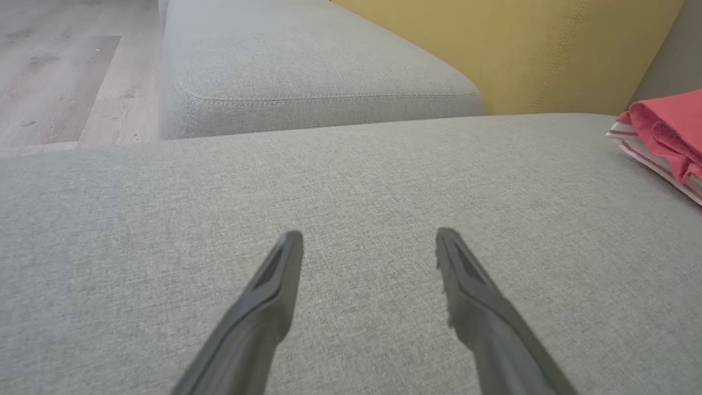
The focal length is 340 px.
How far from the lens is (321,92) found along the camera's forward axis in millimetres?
527

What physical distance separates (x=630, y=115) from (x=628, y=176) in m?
0.056

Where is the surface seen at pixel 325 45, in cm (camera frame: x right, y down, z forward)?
(-4.6, -27.8, 63.8)

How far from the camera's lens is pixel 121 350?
13.2cm

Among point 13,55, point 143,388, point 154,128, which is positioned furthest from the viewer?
point 13,55

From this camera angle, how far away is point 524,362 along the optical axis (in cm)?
6.0

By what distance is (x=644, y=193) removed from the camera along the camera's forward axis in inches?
10.97

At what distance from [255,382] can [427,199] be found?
0.601 ft

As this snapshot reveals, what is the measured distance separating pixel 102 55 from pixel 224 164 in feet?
5.985

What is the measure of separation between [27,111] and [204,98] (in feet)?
3.406

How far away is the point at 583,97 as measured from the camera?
633 mm

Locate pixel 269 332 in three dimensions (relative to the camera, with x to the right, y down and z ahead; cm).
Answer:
(-1.8, 3.0, 7.6)

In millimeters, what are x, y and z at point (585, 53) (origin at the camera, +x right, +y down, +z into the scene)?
(410, -253, 578)

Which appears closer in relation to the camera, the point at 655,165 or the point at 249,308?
the point at 249,308

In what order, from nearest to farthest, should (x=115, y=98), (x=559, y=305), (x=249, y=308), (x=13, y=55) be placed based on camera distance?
(x=249, y=308)
(x=559, y=305)
(x=115, y=98)
(x=13, y=55)

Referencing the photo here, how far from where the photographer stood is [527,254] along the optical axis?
195 millimetres

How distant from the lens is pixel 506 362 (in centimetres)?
6.2

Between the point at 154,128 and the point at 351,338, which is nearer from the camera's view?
the point at 351,338

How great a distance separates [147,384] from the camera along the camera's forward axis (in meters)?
0.123

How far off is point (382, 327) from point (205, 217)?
4.70 inches

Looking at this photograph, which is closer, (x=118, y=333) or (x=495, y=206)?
(x=118, y=333)

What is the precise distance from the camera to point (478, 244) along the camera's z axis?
198mm

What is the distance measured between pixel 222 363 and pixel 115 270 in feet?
0.436
